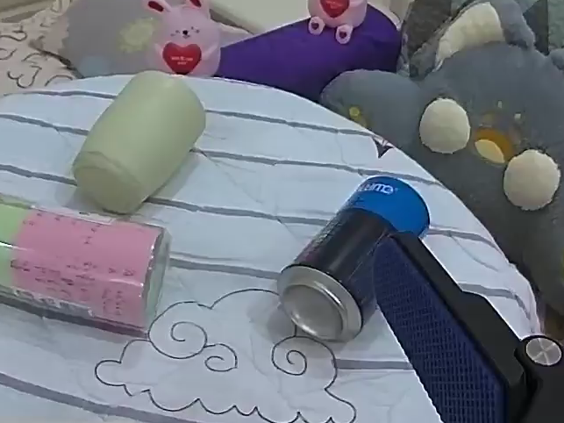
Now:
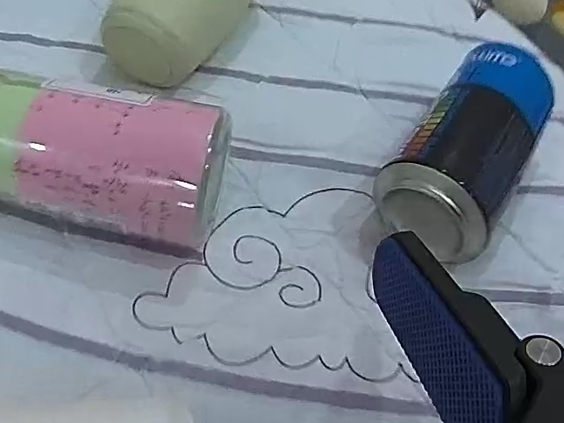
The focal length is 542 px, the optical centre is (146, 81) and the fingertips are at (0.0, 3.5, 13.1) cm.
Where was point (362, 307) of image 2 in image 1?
[269, 373]
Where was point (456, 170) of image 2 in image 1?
[338, 272]
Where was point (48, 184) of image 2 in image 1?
[36, 277]
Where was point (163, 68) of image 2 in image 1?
[122, 199]
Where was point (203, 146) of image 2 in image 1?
[147, 254]
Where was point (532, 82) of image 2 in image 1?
[408, 205]
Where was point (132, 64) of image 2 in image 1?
[98, 195]
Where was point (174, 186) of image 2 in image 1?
[128, 283]
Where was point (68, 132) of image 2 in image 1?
[52, 241]
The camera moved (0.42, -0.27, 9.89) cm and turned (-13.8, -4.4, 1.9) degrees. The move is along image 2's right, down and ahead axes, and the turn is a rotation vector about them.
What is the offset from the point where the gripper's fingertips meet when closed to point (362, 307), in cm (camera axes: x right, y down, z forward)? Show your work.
In image 1: (269, 373)
Lens distortion: too large to triangulate
Estimated depth ~ 22.1 cm
Right of the camera ~ 10.0 cm
Down from the camera ~ 10.5 cm
From the fingertips = (right, down, depth) - fingertips = (10.0, 10.5, 22.1) - (0.0, 3.5, 13.1) = (10.0, 7.0, 9.0) cm
Between the fingers? no
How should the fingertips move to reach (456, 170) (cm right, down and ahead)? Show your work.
In image 1: (338, 272)
Lens distortion: too large to triangulate
Estimated depth ~ 20.2 cm
Right of the camera ~ 13.2 cm
Down from the camera ~ 3.8 cm
From the fingertips = (right, down, depth) - fingertips = (13.2, 3.8, 20.2) - (0.0, 3.5, 13.1) = (13.2, 0.3, 7.1) cm
Between the fingers? no
